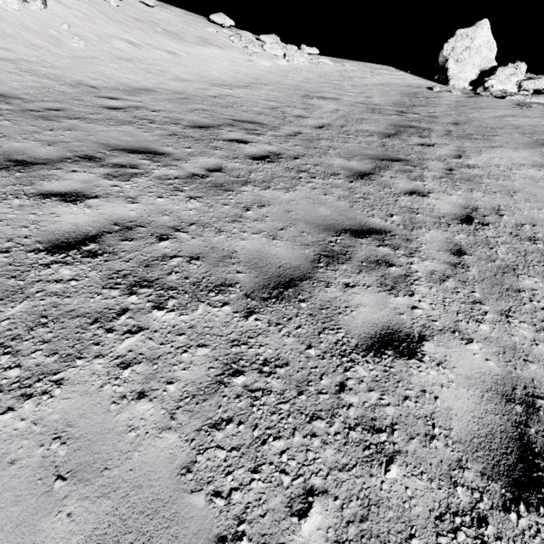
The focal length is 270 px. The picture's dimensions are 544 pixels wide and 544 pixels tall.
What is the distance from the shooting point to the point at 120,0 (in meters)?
14.8

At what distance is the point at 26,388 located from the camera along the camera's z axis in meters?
1.69

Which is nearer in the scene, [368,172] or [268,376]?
[268,376]

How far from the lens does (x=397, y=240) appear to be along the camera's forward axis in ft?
12.6

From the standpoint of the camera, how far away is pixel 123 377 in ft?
6.00

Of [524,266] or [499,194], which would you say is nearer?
[524,266]

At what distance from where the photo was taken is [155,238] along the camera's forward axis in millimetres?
3092

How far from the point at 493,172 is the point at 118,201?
8482 millimetres

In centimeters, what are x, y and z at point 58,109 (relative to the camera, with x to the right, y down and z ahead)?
(-467, -356, 595)

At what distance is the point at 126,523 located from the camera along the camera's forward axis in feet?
4.28

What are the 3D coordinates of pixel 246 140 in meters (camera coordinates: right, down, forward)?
(-0.61, -3.18, 6.59)

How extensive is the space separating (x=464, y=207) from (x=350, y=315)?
13.8 ft

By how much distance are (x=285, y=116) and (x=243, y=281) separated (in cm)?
849

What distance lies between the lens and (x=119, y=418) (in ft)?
5.38

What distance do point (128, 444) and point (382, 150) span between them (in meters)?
8.12

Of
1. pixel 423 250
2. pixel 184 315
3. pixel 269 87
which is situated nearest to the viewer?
pixel 184 315

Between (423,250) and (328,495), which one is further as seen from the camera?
(423,250)

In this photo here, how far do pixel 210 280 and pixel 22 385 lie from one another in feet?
4.94

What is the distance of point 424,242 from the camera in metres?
3.91

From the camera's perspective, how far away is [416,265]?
341 cm

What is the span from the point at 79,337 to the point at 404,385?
2473mm

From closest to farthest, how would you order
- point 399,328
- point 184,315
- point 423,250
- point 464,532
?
point 464,532, point 184,315, point 399,328, point 423,250

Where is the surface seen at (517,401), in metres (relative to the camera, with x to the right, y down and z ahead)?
(1.92, 1.01, 2.13)
